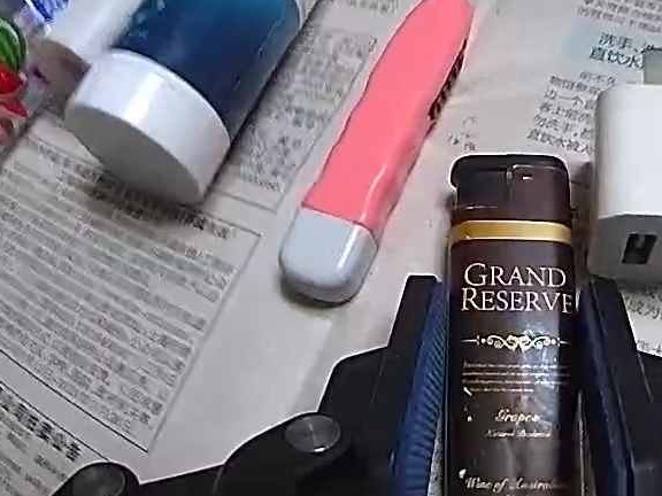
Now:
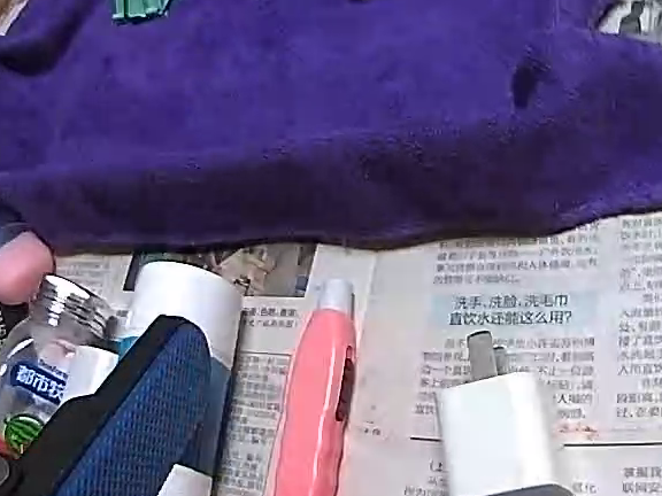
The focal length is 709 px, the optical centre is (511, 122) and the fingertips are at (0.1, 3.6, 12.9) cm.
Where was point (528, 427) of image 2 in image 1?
out of view
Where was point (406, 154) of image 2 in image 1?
out of view
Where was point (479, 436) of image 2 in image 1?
[659, 141]
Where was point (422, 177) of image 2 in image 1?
out of view
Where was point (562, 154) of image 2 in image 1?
out of view
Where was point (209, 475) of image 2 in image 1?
[228, 141]
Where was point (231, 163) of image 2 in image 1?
out of view
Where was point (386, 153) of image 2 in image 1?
out of view
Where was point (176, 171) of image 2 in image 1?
out of view
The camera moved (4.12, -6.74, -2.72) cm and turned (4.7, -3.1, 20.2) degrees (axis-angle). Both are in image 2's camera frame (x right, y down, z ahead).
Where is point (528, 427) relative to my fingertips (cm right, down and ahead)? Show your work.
In image 1: out of view, so can't triangulate
Depth ≈ 14.7 cm
Right of the camera ≈ 0.4 cm
Down from the camera ≈ 6.8 cm
Offset = (right, down, depth) − fingertips = (0.4, 6.8, 14.7) − (0.1, 3.6, 12.9) = (0.3, 3.2, 1.8) cm
Would the fingertips close on that exact spot? no
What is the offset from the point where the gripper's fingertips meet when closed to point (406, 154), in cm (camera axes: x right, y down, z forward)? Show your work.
In image 1: out of view, so can't triangulate
Depth ≈ 19.6 cm
Right of the camera = (x − centre x) × depth / focal length = (406 − 511) × 19.6 / 709 = -2.9 cm
Down from the camera = (y − centre y) × depth / focal length = (154 − 122) × 19.6 / 709 = 0.9 cm
Offset = (right, down, depth) − fingertips = (-2.9, 0.9, 19.6) − (0.1, 3.6, 12.9) = (-3.0, -2.7, 6.7) cm
Would the fingertips close on that exact spot? no
